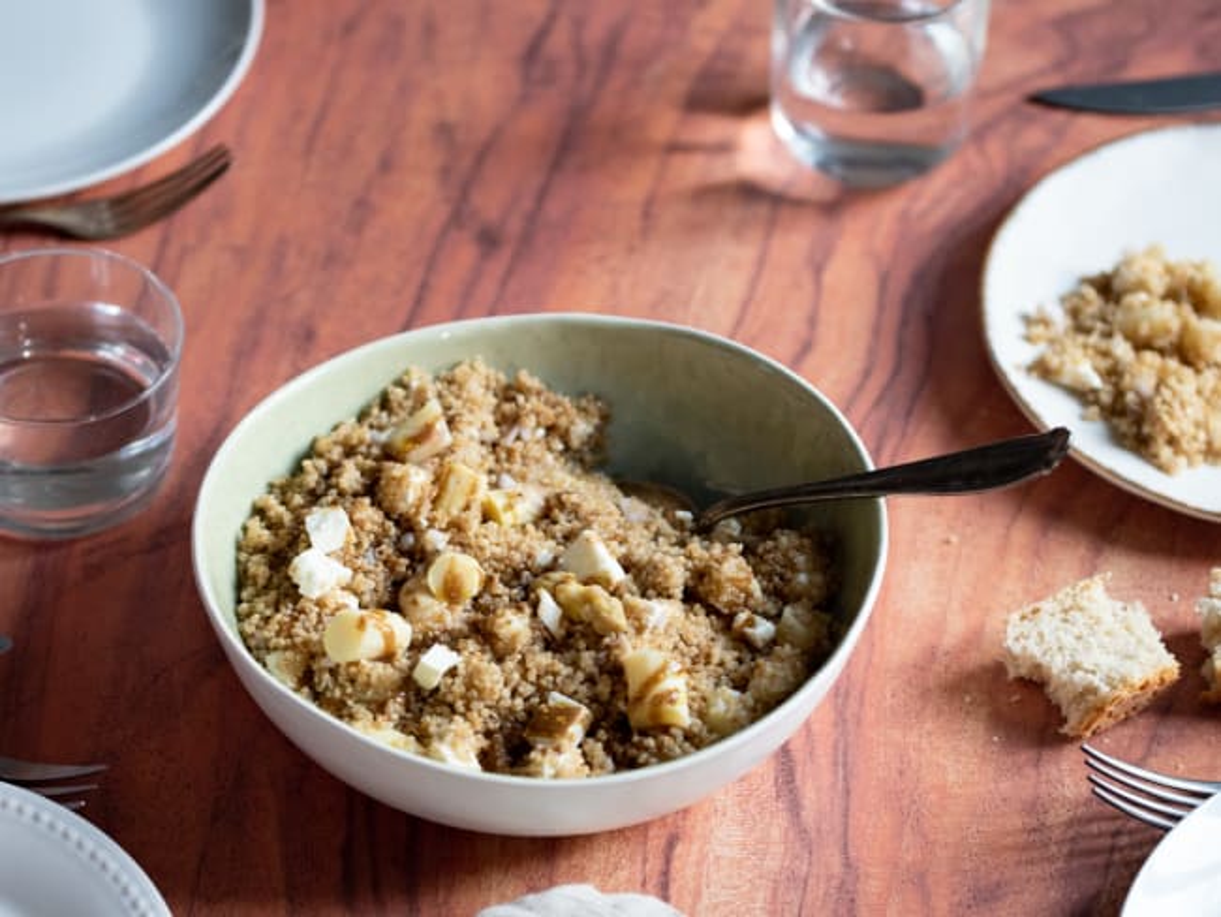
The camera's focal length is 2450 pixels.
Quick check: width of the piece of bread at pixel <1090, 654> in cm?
I'd say 5 centimetres.
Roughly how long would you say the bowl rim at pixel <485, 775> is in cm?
I make the bowl rim at pixel <485, 775> about 21 centimetres.
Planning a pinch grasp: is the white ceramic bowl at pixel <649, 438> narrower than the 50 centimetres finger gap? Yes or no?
yes
